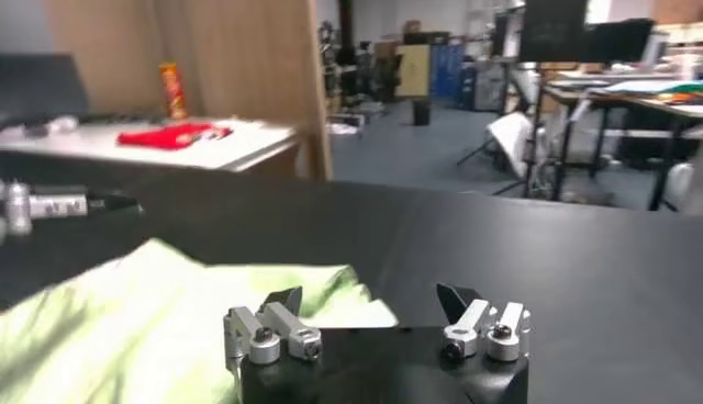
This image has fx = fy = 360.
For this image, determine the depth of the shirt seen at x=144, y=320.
28.0 centimeters

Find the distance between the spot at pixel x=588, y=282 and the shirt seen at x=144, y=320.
40.6 centimeters

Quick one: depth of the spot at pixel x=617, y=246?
41.4 centimeters

